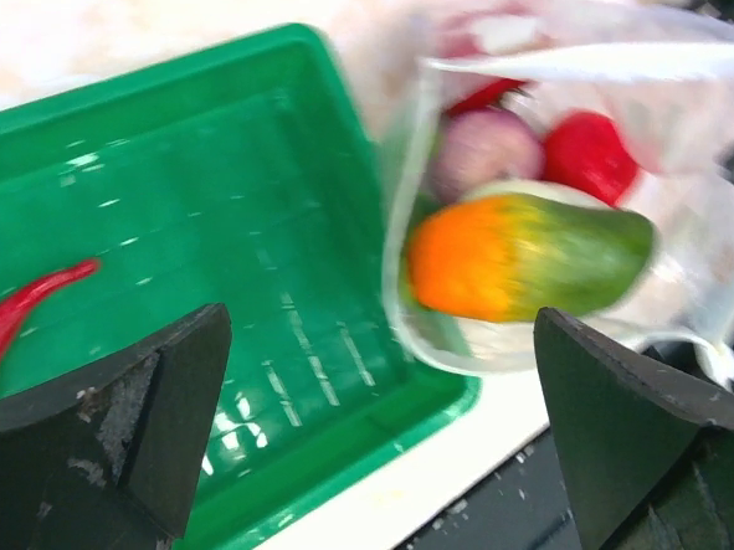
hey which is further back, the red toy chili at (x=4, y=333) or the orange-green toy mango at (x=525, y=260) the red toy chili
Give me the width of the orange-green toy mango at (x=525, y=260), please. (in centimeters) 5.9 centimeters
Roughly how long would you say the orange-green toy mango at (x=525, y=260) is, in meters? 0.109 meters
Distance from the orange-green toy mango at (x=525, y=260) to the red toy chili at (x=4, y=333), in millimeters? 269 millimeters
